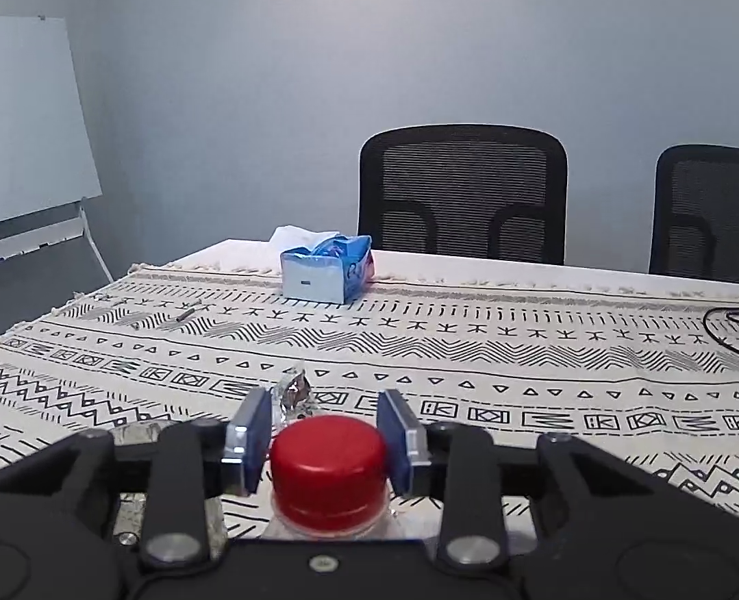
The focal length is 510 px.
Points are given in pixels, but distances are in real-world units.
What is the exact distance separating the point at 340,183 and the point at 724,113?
146.4cm

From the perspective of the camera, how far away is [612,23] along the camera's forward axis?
1.42 meters

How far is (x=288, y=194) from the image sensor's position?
79.20 inches

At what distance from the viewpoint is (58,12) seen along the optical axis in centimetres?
187.2

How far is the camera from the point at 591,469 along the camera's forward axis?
0.270ft

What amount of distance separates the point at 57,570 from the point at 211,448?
5.3 centimetres

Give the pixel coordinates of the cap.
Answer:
[328,468]

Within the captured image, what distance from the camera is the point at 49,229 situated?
75.29 inches

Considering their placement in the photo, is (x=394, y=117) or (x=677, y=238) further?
(x=394, y=117)

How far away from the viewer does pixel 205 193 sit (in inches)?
84.11

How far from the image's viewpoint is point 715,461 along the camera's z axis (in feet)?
1.19

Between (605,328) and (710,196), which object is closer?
(605,328)

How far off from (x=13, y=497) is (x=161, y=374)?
0.54 meters

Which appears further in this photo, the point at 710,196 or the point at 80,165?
the point at 80,165

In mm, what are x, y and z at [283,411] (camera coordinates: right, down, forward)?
(-80, 105, 468)

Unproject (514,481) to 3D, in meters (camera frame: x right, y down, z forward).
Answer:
(0.028, 0.035, 0.092)

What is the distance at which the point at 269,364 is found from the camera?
0.59m

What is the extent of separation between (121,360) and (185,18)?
195.6cm
